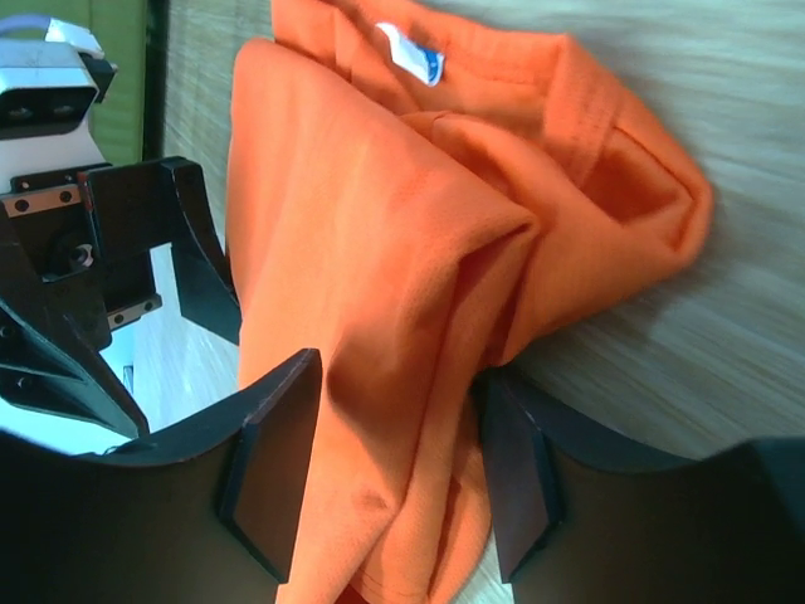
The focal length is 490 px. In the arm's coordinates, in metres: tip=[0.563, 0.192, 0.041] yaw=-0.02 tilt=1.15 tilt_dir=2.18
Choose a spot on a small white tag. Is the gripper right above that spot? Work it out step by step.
Small white tag: pixel (418, 59)
Going straight down, the gripper lands at: (395, 360)
Offset right in the image ≈ -0.005 m (measured parallel to the ground, though from here the point appears right of the landing spot)
Offset up in the image ≈ 0.095 m
Image right, in the arm's axes = (cos(yaw), sin(yaw)) = (cos(-0.02), sin(-0.02)) = (1.000, -0.020)
Image up, in the arm's axes = (-sin(yaw), cos(yaw)) = (0.020, 1.000)
Move = offset right × image right + offset up × image up = -0.005 × (1.000, -0.020) + 0.095 × (0.020, 1.000) = (-0.003, 0.095) m
Target = tip + move = (0.563, 0.192) + (-0.003, 0.095) = (0.560, 0.287) m
Distance to move = √((-0.003)² + 0.095²) = 0.095 m
Lined up (within 0.02 m)? 0.095 ≥ 0.02, so no
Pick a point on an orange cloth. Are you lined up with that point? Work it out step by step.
Orange cloth: pixel (418, 229)
Going straight down, the gripper lands at: (395, 360)
Offset right in the image ≈ 0.029 m
Offset up in the image ≈ 0.036 m
Image right, in the arm's axes = (cos(yaw), sin(yaw)) = (cos(-0.02), sin(-0.02)) = (1.000, -0.020)
Image up, in the arm's axes = (-sin(yaw), cos(yaw)) = (0.020, 1.000)
Move = offset right × image right + offset up × image up = 0.029 × (1.000, -0.020) + 0.036 × (0.020, 1.000) = (0.030, 0.035) m
Target = tip + move = (0.563, 0.192) + (0.030, 0.035) = (0.593, 0.227) m
Distance to move = √(0.030² + 0.035²) = 0.046 m
Lined up (within 0.02 m)? 0.046 ≥ 0.02, so no
